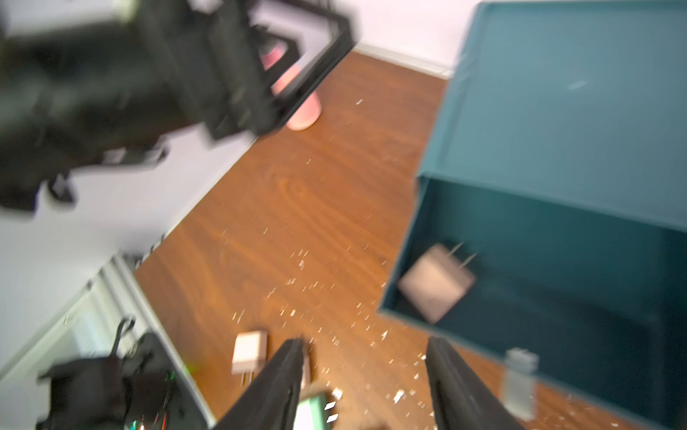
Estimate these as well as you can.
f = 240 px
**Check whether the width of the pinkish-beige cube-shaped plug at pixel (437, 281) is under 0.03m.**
no

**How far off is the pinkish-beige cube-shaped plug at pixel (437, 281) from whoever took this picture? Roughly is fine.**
0.19m

